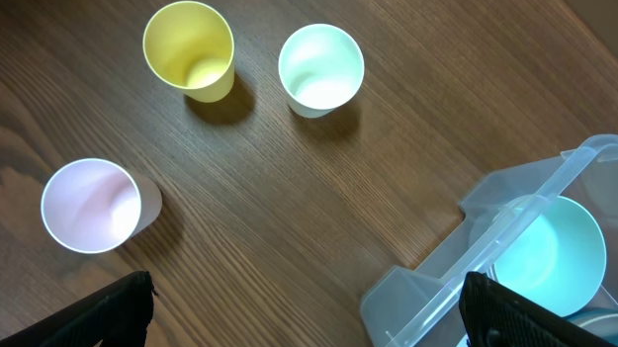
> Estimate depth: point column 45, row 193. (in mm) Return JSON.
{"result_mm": 254}
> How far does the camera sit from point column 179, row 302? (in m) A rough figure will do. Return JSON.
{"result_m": 0.34}
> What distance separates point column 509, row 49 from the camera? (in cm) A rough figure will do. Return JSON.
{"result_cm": 39}
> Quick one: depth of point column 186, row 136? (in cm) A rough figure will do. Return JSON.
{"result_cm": 35}
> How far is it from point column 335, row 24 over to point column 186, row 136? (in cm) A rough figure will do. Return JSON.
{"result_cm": 21}
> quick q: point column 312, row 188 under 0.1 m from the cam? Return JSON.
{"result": false}
